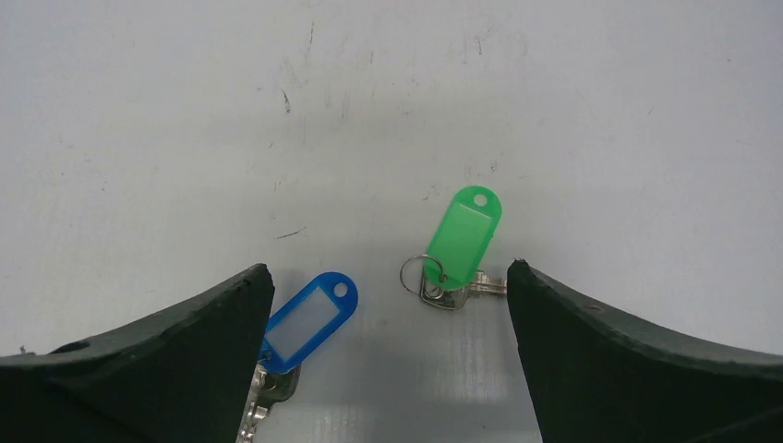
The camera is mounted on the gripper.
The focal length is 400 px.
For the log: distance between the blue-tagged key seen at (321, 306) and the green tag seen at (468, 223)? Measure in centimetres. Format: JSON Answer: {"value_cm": 6.9}
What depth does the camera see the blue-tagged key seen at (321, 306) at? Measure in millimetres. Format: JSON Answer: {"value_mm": 161}
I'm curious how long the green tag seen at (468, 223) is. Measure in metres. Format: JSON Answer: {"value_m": 0.048}
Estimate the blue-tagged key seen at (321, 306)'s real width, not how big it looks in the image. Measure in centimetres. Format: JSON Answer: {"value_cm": 2.1}
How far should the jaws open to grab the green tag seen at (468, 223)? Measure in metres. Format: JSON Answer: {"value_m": 0.021}
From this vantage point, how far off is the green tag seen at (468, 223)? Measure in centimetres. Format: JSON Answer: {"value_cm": 16.7}
